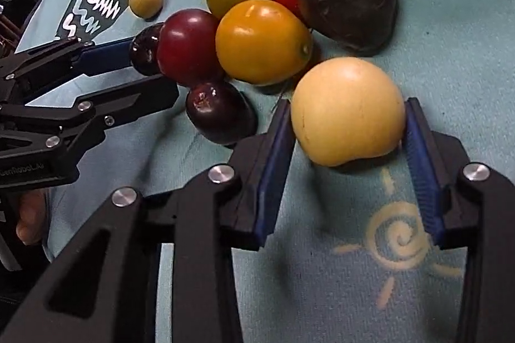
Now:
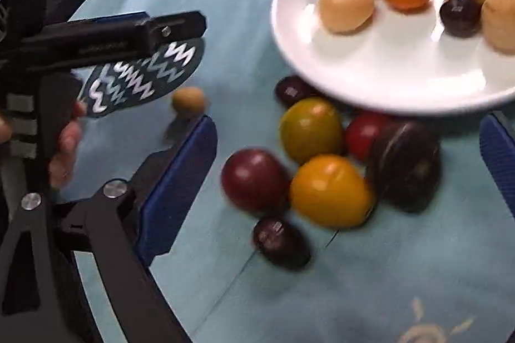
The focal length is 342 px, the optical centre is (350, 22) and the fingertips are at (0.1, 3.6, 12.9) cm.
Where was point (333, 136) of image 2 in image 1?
out of view
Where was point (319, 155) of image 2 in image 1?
[243, 2]
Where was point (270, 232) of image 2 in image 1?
[198, 98]
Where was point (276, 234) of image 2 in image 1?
[205, 99]
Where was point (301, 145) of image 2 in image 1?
[227, 2]
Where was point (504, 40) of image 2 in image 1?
out of view
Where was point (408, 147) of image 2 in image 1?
out of view
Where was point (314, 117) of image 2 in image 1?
out of view
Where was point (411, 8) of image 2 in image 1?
out of view
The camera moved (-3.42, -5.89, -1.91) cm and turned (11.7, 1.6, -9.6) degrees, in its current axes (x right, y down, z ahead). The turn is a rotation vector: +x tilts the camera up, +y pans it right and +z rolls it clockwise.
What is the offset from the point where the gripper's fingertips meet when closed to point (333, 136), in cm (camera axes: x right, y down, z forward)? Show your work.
Same point in image 1: out of view, so can't triangulate
Depth ~ 18.3 cm
Right of the camera ~ -0.9 cm
Down from the camera ~ 6.3 cm
Offset = (right, down, depth) - fingertips = (-0.9, 6.3, 18.3) - (0.1, 3.6, 12.9) = (-1.0, 2.7, 5.4) cm
Between the fingers? no
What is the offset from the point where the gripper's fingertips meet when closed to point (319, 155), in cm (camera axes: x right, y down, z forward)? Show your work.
Same point in image 1: (243, 2)
Lens distortion: too large to triangulate
Depth ~ 17.7 cm
Right of the camera ~ -1.7 cm
Down from the camera ~ 7.3 cm
Offset = (right, down, depth) - fingertips = (-1.7, 7.3, 17.7) - (0.1, 3.6, 12.9) = (-1.8, 3.7, 4.8) cm
Between the fingers? no
